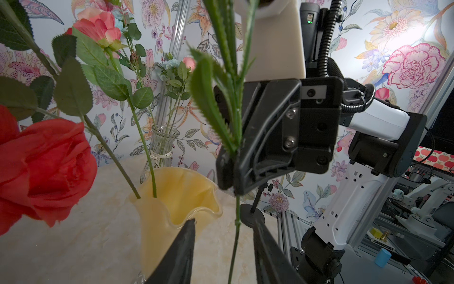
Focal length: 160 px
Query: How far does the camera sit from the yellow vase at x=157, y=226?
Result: 221mm
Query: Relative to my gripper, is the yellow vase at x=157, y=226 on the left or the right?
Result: left
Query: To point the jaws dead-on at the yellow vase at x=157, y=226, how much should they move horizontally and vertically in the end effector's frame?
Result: left 94mm, then down 114mm
